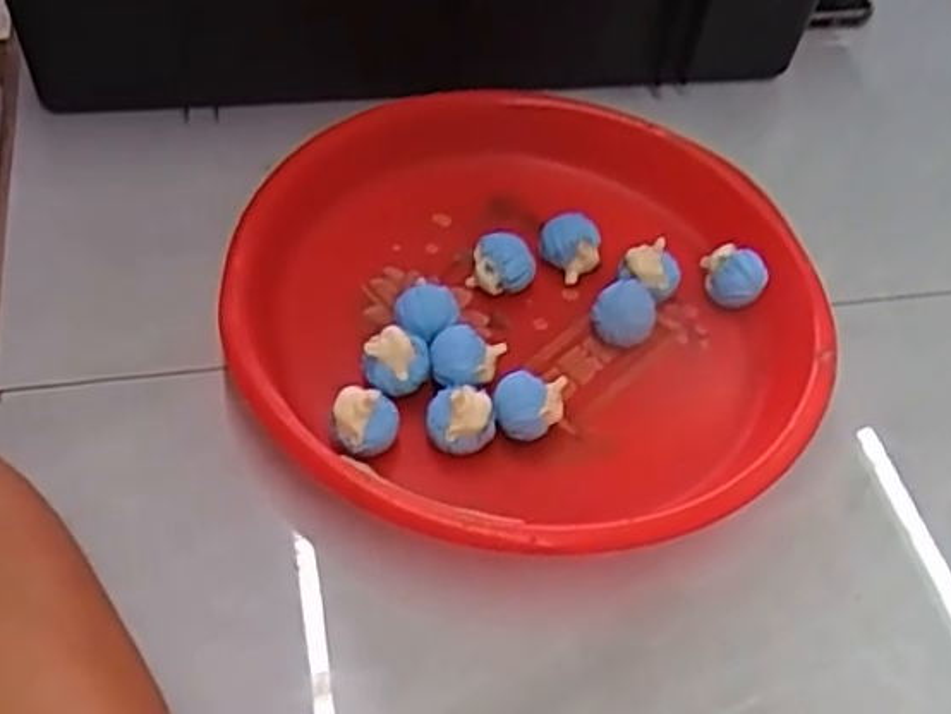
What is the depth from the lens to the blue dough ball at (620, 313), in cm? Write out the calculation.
Edge pixels: (623, 278), (623, 348)
True size across the view ≈ 3.1 cm
Size in pixels = 348 - 278 = 70 px
Focal length ≈ 1030 px
Depth = focal length * true size / size in pixels = 1030 * 3.1 / 70 = 45.6 cm
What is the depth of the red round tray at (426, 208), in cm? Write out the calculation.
Edge pixels: (216, 320), (835, 320)
True size across the view ≈ 27.3 cm
Size in pixels = 835 - 216 = 619 px
Depth = focal length * true size / size in pixels = 1030 * 27.3 / 619 = 45.4 cm
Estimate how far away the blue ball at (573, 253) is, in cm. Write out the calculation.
Edge pixels: (569, 211), (569, 286)
True size across the view ≈ 3.5 cm
Size in pixels = 286 - 211 = 75 px
Depth = focal length * true size / size in pixels = 1030 * 3.5 / 75 = 48.1 cm
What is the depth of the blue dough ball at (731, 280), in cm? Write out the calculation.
Edge pixels: (704, 276), (769, 276)
True size across the view ≈ 3.0 cm
Size in pixels = 769 - 704 = 65 px
Depth = focal length * true size / size in pixels = 1030 * 3.0 / 65 = 47.5 cm
